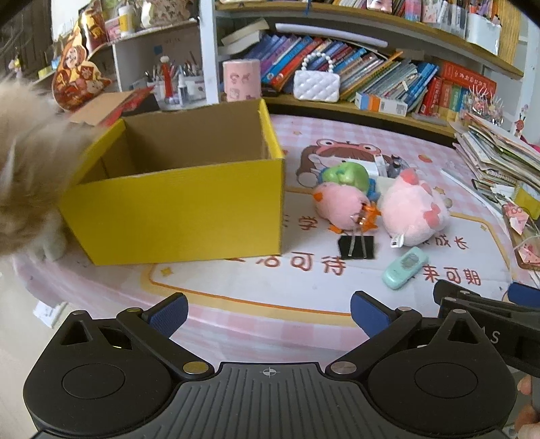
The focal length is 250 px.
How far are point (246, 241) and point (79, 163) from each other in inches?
9.10

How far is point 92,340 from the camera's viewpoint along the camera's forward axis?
6.2 centimetres

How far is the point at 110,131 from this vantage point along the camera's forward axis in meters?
0.31

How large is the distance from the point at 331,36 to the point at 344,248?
0.62 m

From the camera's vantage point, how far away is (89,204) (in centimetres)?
20.5

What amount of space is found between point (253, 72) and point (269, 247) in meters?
0.45

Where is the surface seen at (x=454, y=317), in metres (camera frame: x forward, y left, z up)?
(0.075, -0.072, -0.033)

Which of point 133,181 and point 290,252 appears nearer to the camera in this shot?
point 133,181

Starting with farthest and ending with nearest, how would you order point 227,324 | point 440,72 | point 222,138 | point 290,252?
point 440,72 > point 222,138 > point 290,252 > point 227,324

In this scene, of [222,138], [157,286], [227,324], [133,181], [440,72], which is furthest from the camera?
[440,72]

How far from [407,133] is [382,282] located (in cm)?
56.8

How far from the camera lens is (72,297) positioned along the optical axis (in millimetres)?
234

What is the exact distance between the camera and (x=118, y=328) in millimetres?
78

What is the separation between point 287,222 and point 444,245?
0.762 ft

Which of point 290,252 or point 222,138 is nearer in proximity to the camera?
point 290,252

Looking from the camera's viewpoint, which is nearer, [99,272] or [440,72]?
[99,272]

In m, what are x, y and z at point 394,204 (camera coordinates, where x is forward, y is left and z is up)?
(0.274, -0.146, 0.035)

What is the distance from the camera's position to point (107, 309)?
0.754 feet

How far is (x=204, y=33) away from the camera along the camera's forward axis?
515 mm

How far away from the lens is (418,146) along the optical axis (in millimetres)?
552

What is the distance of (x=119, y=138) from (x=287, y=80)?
518 mm

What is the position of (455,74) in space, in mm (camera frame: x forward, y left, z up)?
(508, -576, 495)

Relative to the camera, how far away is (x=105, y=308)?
0.754ft
